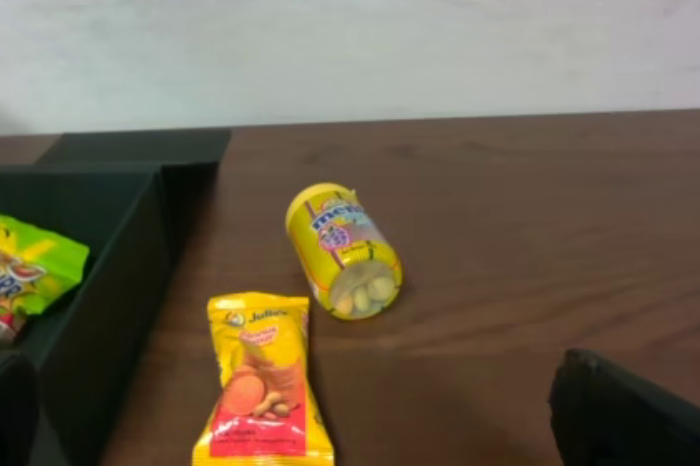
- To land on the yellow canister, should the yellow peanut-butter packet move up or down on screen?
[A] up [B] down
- A
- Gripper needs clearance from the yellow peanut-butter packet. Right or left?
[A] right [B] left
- A
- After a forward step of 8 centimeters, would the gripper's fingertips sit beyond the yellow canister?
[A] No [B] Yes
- A
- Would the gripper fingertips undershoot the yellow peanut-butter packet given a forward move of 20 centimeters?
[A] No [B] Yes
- A
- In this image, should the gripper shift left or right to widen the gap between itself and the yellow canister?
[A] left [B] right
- A
